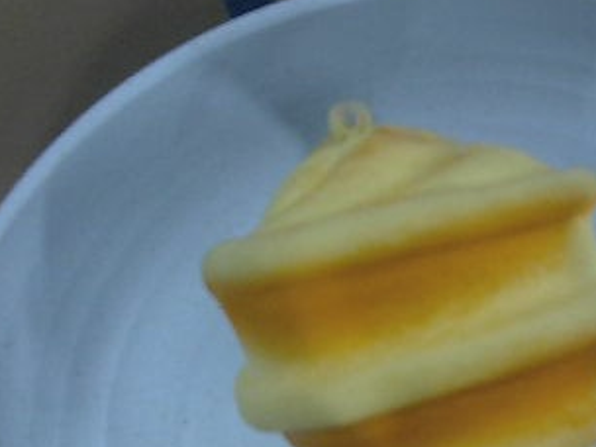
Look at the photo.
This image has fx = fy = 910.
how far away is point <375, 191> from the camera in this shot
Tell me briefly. I'd estimate 12.4 cm.
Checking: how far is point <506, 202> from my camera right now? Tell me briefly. Its depth is about 11.7 cm.
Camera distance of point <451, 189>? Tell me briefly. That's 12.0 cm.
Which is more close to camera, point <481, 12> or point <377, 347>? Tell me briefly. Point <377, 347> sits closer.
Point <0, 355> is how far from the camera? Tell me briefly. Looks like 17.3 cm.
